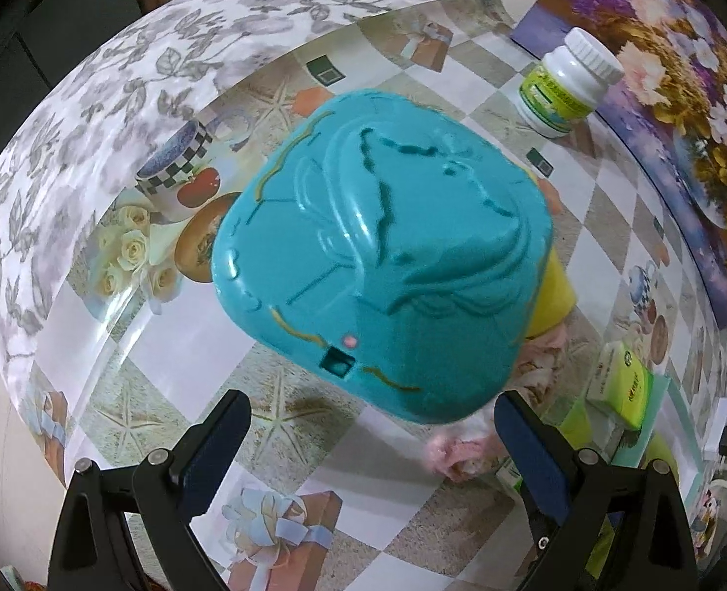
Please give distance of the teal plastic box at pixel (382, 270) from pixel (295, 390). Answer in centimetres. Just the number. 9.9
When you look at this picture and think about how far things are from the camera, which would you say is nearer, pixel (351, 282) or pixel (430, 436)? pixel (351, 282)
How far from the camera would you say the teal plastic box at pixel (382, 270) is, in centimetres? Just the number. 6.2
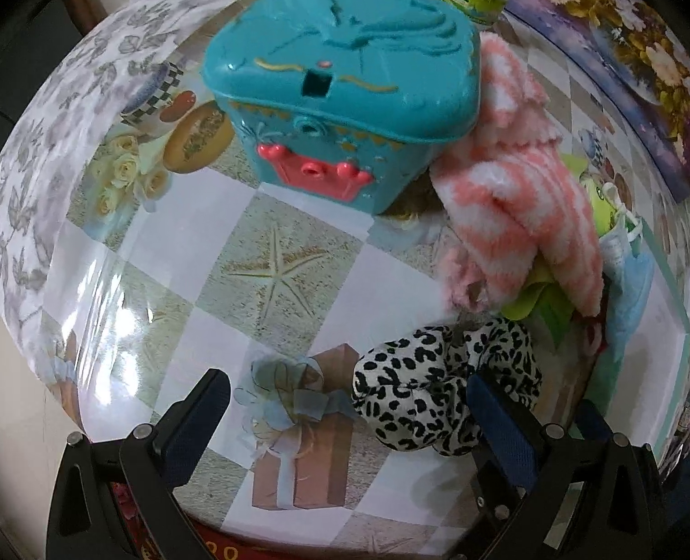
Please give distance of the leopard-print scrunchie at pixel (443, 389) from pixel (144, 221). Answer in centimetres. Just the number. 17.1
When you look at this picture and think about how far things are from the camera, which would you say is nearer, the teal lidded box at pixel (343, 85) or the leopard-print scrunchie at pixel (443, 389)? teal lidded box
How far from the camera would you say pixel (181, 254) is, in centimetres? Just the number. 12.7
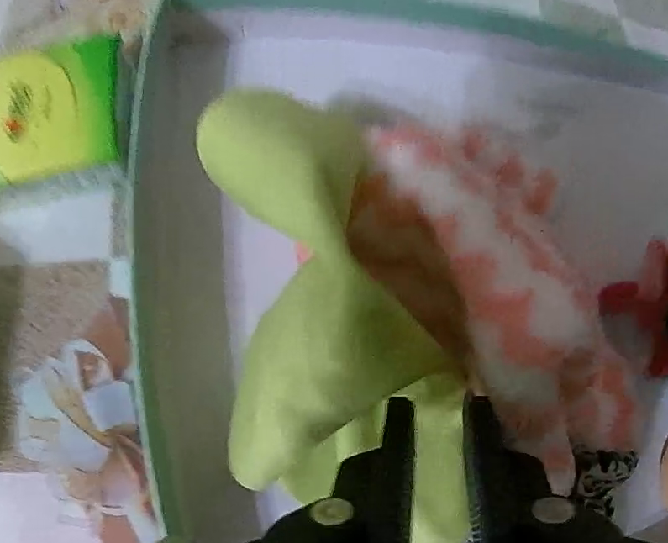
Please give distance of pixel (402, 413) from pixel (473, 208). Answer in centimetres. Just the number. 4.8
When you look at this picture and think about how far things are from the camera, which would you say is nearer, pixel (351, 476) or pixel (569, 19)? pixel (351, 476)
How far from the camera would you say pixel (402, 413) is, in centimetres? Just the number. 10.9
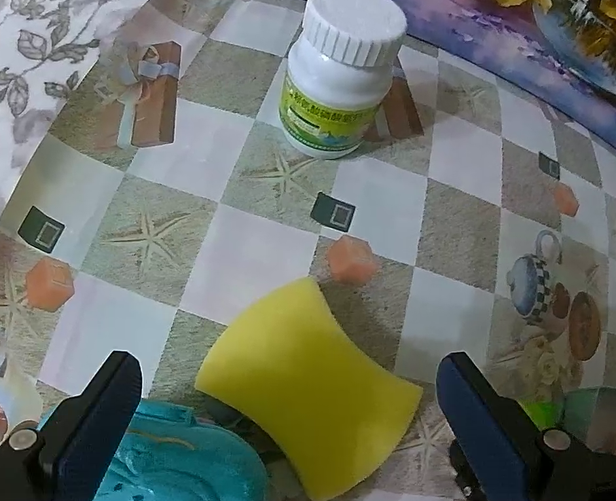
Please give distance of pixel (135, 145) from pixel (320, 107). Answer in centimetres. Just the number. 12.0
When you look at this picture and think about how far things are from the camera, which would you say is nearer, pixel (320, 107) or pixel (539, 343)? pixel (320, 107)
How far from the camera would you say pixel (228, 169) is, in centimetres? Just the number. 24.3
